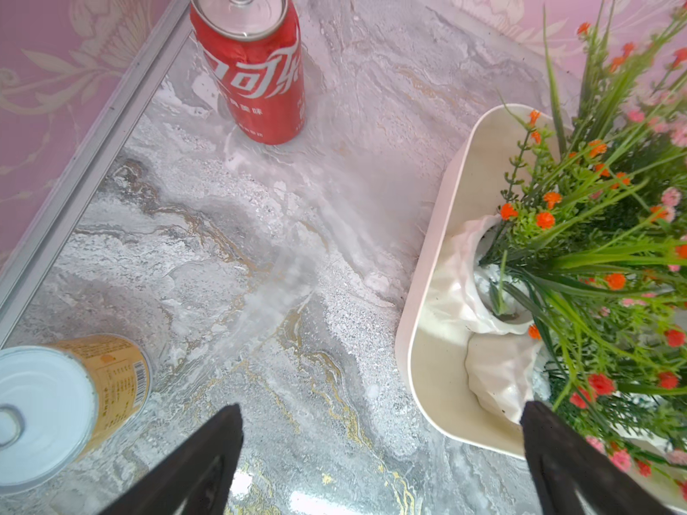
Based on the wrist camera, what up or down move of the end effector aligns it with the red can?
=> up 119 millimetres
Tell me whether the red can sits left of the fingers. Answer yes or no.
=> yes
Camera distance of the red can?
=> around 165 millimetres
